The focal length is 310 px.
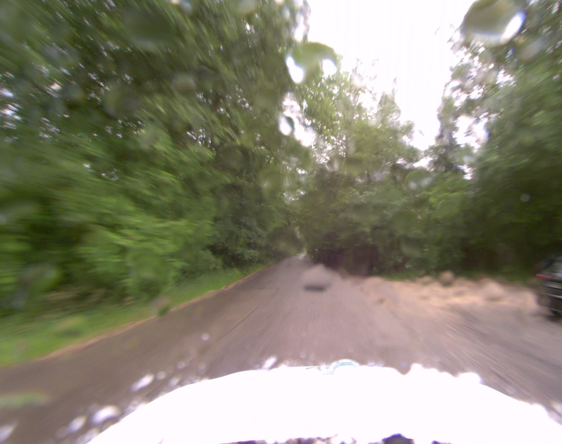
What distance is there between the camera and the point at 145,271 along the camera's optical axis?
23.5 feet

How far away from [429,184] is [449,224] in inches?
106

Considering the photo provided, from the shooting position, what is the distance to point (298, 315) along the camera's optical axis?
23.7 feet

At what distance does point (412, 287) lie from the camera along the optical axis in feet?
39.4

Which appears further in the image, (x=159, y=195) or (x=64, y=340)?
(x=159, y=195)

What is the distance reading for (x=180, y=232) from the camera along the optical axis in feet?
26.2

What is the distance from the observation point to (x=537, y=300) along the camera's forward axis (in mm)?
6117

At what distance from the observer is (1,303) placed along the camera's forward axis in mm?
5942

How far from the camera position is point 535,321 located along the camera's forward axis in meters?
5.66

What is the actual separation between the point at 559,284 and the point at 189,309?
8.86 metres

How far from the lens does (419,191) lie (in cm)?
1785

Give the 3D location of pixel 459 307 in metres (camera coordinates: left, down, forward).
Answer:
(-4.82, 2.26, 7.50)

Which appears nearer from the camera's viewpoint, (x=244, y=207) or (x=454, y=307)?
(x=454, y=307)

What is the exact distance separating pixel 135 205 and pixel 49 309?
2.72 meters

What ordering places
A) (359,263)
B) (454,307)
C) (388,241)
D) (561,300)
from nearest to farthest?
(561,300), (454,307), (388,241), (359,263)

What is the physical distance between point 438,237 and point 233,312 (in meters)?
12.6

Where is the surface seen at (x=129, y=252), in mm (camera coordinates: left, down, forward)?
(3121, 672, 7026)

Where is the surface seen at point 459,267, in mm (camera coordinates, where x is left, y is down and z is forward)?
(-10697, 2641, 16851)

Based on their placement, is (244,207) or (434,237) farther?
(244,207)

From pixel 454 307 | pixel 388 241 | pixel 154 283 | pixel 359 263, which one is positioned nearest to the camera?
pixel 454 307

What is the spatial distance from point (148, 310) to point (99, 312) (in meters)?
0.98

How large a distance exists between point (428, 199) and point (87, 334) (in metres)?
16.8

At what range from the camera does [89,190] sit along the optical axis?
7.47 metres
